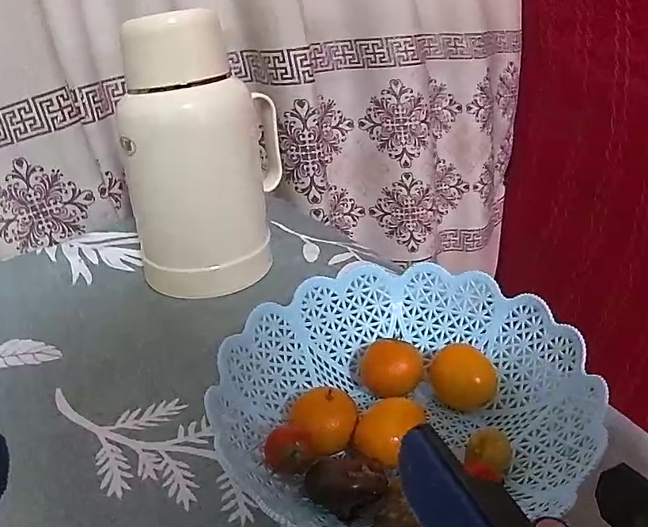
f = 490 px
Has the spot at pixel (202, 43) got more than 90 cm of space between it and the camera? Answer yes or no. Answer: no
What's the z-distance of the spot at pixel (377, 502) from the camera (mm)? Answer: Maybe 212 mm.
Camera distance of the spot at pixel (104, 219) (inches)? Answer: The camera is 22.7 in from the spot at pixel (104, 219).
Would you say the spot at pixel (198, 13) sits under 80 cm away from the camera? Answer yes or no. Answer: yes
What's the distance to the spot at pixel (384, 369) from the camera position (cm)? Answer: Around 28.9 cm.
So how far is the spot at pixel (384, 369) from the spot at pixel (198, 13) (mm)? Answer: 299 mm
